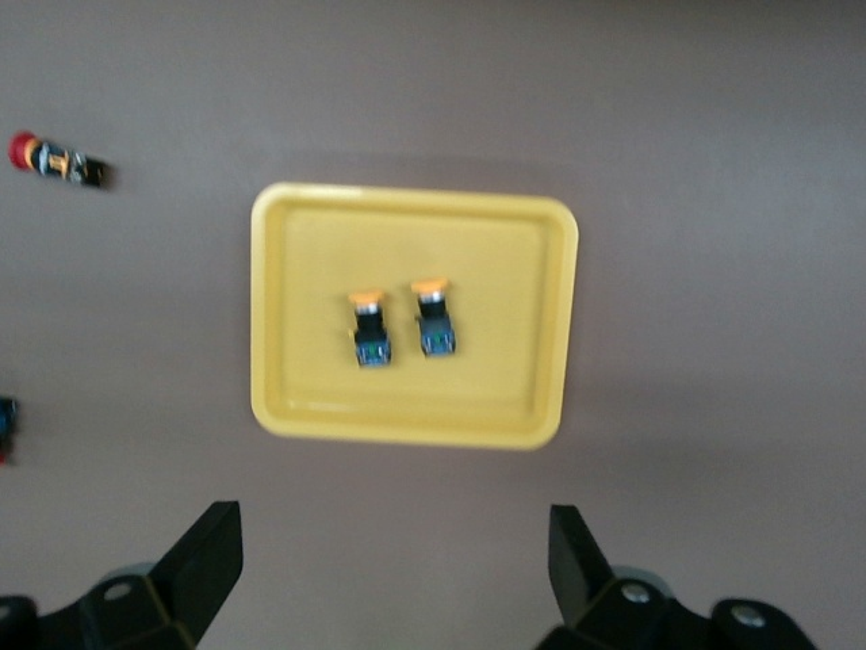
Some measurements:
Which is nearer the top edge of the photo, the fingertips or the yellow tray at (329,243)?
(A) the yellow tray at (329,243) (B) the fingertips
(A)
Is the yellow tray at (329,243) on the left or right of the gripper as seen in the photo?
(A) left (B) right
(A)
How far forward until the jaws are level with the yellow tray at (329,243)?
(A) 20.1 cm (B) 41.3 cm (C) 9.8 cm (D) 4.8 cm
(B)
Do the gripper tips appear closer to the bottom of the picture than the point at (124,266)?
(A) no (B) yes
(B)
